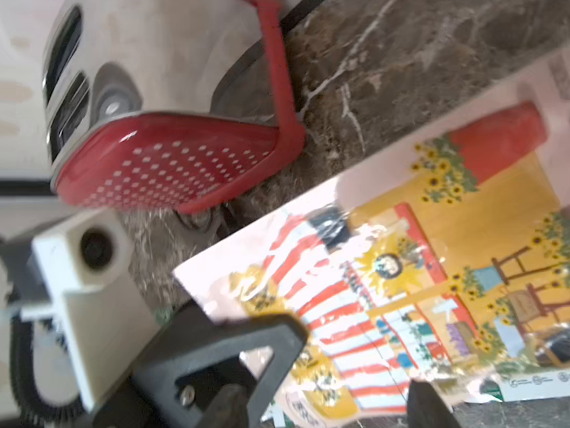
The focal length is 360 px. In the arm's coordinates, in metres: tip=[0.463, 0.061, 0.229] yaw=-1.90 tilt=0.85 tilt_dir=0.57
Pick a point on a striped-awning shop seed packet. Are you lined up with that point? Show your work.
Striped-awning shop seed packet: pixel (453, 256)
Going straight down, the gripper lands at: (439, 336)
Gap right in the picture ≈ 0.010 m
Gap up in the picture ≈ 0.032 m
Picture right, in the arm's axes = (cos(yaw), sin(yaw)) = (cos(-1.90), sin(-1.90)) = (-0.323, -0.946)
Picture up, in the arm's axes = (-sin(yaw), cos(yaw)) = (0.946, -0.323)
Move = gap right × picture right + gap up × picture up = 0.010 × (-0.323, -0.946) + 0.032 × (0.946, -0.323) = (0.027, -0.020) m
New position = tip + move = (0.463, 0.061) + (0.027, -0.020) = (0.490, 0.041) m
Length of the move = √(0.027² + (-0.020)²) = 0.034 m
Lined up (within 0.02 m)? 0.034 ≥ 0.02, so no
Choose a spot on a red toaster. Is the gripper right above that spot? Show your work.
Red toaster: pixel (156, 99)
Going straight down, the gripper lands at: (439, 336)
Gap right in the picture ≈ -0.233 m
Gap up in the picture ≈ 0.129 m
Picture right, in the arm's axes = (cos(yaw), sin(yaw)) = (cos(-1.90), sin(-1.90)) = (-0.323, -0.946)
Picture up, in the arm's axes = (-sin(yaw), cos(yaw)) = (0.946, -0.323)
Move = gap right × picture right + gap up × picture up = -0.233 × (-0.323, -0.946) + 0.129 × (0.946, -0.323) = (0.197, 0.179) m
New position = tip + move = (0.463, 0.061) + (0.197, 0.179) = (0.660, 0.240) m
Length of the move = √(0.197² + 0.179²) = 0.266 m
Lined up (within 0.02 m)? 0.266 ≥ 0.02, so no
